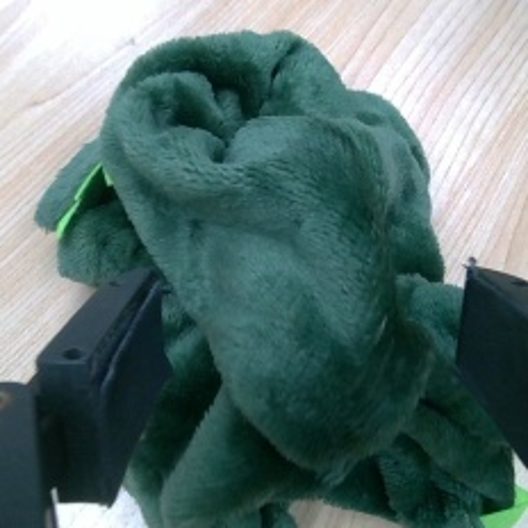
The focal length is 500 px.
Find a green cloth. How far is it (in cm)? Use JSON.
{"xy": [265, 165], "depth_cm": 11.1}
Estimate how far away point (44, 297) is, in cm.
20.2
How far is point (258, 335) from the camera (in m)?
0.11
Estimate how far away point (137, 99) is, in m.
0.14
